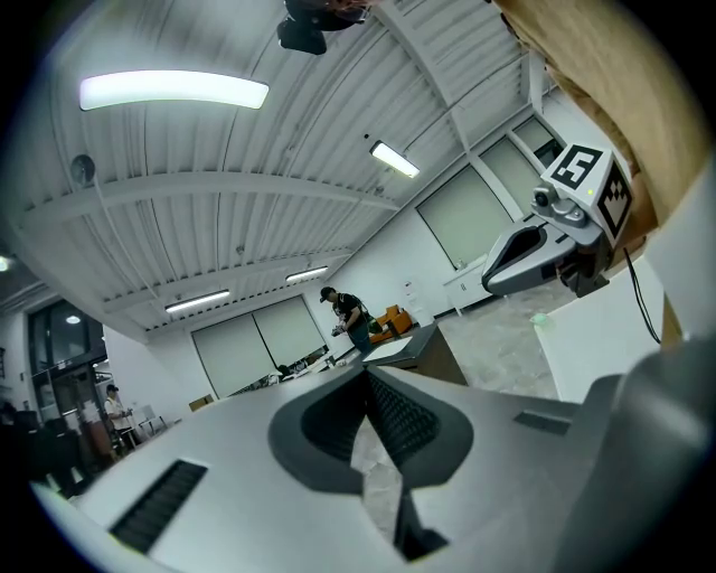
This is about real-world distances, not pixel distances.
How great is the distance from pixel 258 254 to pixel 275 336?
2786 mm

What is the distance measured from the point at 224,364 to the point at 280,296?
8.102ft

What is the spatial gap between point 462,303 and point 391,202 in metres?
2.546

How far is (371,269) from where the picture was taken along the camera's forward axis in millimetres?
4700

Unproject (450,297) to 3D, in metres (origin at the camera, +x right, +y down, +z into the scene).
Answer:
(1.738, 0.242, 3.122)

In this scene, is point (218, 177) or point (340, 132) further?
point (340, 132)

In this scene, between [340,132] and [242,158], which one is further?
[340,132]

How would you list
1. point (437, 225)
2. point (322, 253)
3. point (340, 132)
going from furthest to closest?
point (322, 253)
point (437, 225)
point (340, 132)

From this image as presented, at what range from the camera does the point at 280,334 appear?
15.275 feet

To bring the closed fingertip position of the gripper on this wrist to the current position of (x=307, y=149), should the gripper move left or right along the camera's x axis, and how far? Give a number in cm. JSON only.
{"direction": "left", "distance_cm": 60.1}

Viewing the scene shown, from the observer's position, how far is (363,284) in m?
5.009

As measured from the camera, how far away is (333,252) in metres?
4.388

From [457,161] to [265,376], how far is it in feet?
22.399

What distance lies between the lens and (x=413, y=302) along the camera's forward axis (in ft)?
12.606

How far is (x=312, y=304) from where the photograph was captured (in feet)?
17.877

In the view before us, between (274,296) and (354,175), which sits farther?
(274,296)

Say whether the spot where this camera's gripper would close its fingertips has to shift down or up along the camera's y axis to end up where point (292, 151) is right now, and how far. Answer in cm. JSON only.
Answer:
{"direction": "up", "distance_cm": 144.3}

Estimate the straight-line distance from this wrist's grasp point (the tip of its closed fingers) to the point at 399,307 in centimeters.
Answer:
449.5

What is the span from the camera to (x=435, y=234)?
3523 millimetres

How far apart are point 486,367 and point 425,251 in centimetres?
286.7

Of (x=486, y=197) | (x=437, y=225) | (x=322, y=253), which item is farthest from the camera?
(x=322, y=253)

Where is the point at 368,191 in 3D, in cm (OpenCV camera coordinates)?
(11.5, -165.1, 278.4)

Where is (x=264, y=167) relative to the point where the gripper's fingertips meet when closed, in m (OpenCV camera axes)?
(-1.031, -1.290, 1.315)

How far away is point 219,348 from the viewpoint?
11.302ft

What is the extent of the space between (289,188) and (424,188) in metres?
2.971

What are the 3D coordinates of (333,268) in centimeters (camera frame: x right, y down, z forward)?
(-89.5, -53.8, 531.9)

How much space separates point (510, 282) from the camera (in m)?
0.142
